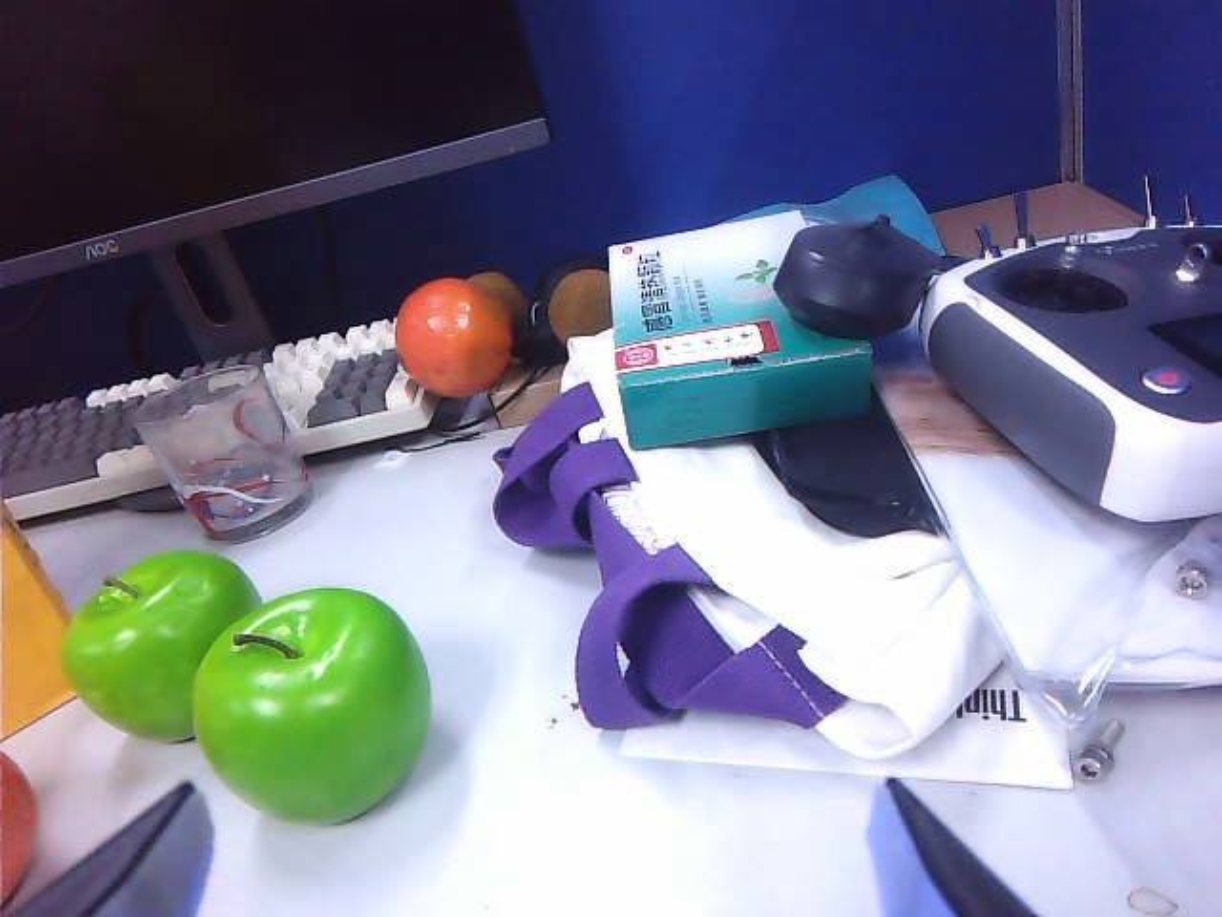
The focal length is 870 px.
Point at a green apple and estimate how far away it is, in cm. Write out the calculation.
Position in the image: (312, 688)
Edge pixels: (256, 612), (375, 801)
Size in pixels = sqrt((375 - 256)^2 + (801 - 612)^2) = 223 px
Physical size ≈ 8.1 cm
Distance = focal length * physical size / size in pixels = 870 * 8.1 / 223 = 31.6 cm
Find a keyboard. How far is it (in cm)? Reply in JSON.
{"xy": [73, 453], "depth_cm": 64.7}
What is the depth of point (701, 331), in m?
0.39
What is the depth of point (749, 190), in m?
0.68
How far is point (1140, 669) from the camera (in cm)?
26.3
